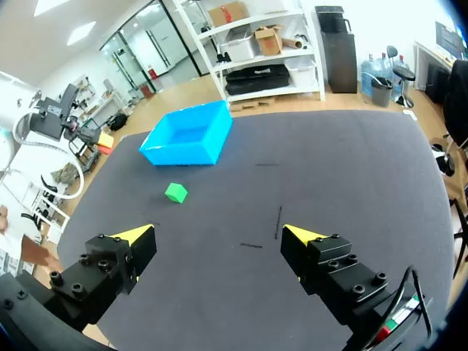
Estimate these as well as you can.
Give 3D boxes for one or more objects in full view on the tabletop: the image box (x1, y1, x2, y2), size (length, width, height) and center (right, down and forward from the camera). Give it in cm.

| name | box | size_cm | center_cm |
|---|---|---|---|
| green cube | [165, 183, 187, 203] | [3.5, 3.4, 2.7] | [-12.1, 4.1, 36.1] |

